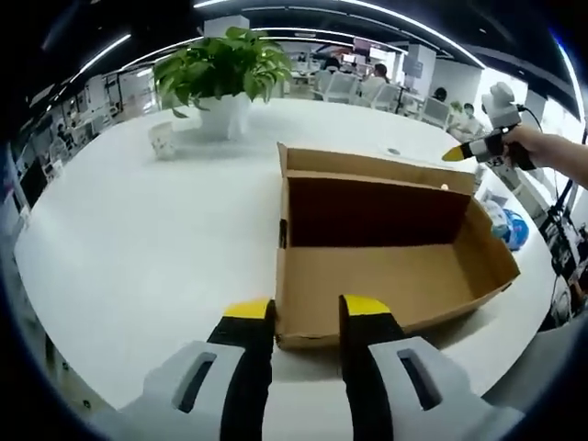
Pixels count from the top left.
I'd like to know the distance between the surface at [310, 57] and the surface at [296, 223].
About 615.0 cm
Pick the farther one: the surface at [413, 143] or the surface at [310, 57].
The surface at [310, 57]
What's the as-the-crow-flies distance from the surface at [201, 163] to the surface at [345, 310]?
About 41.2 cm
